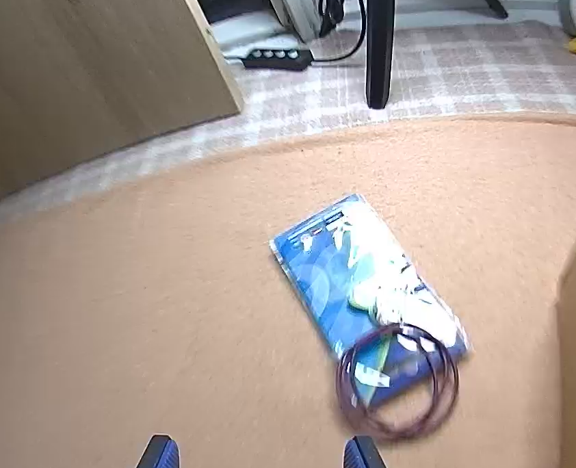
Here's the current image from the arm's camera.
What depth would a depth sensor at the camera report for point (135, 84)? No need to be exact. Say it as you would aloud.
three hundred thirty-three millimetres
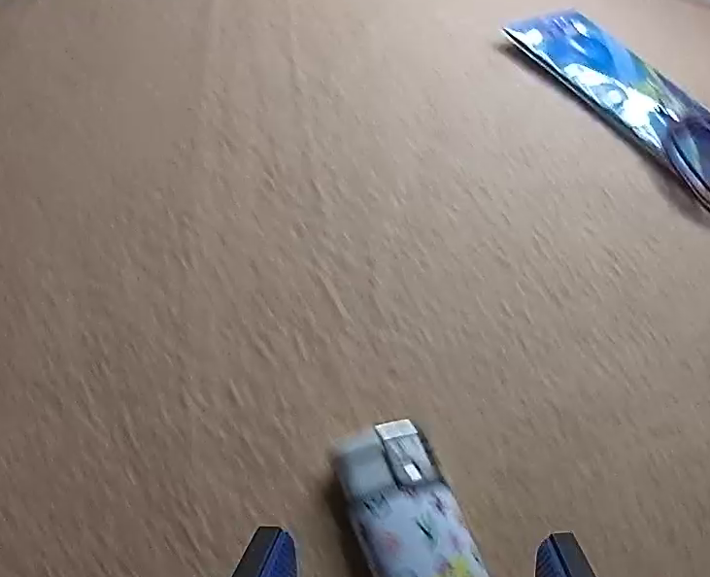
What depth would a depth sensor at the camera report for point (560, 106)? No need to be exact. Say it as you would aloud.
two hundred twenty-four millimetres
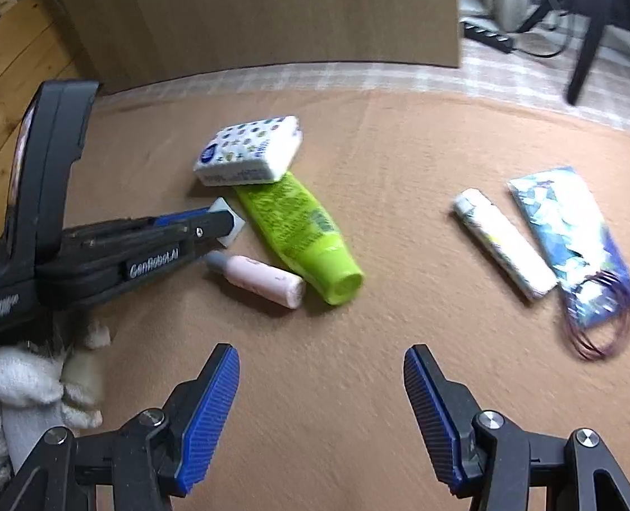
What depth would a depth sensor at the camera report for point (450, 289)? No need to be exact. Say it as you would aloud.
one hundred ninety-five millimetres
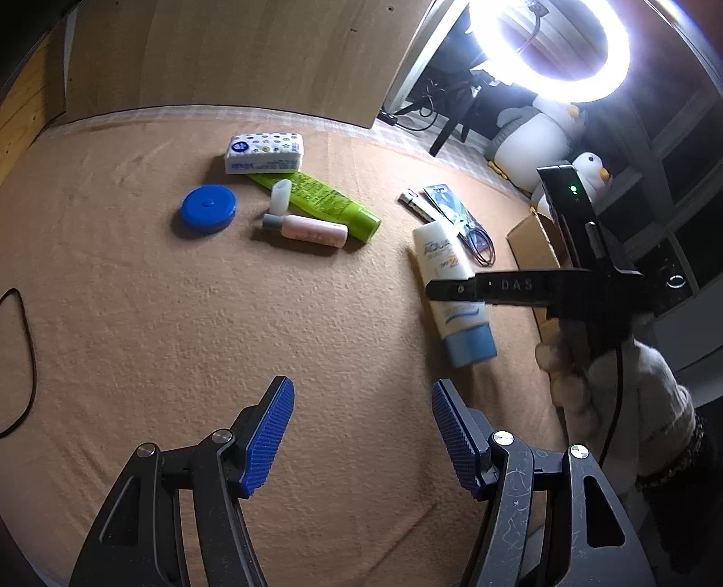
What depth would a depth sensor at the camera report for point (217, 461)? No need to be exact. Say it as you would aloud.
sixty-four millimetres
